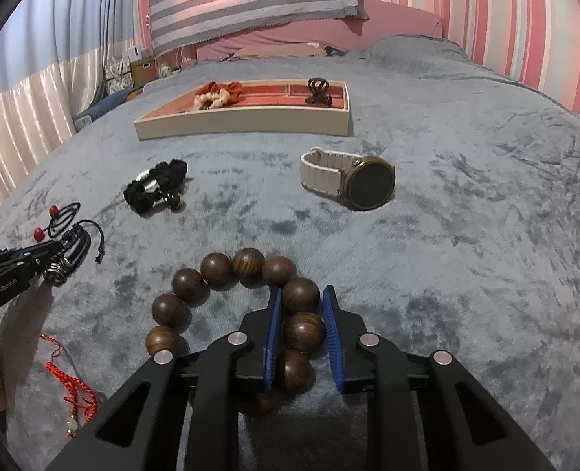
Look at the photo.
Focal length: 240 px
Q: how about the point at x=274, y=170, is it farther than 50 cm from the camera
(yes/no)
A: no
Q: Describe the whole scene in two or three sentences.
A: A speckled grey surface holds a curved string of dark brown beads in the foreground, with the dark fingers of a gripper reaching in over it. Black and red corded items lie to the left, and a cream and dark round object sits further back on the right. A shallow wooden tray with a few small items stands near the far edge, in front of striped fabric.
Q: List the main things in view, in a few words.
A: Brown beads, wooden tray, black and red cords, cream-banded round object, gripper, speckled surface
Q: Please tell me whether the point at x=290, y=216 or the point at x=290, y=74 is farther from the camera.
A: the point at x=290, y=74
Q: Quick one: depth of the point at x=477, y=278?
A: 12.9 cm
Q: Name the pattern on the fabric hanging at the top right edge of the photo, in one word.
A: Striped
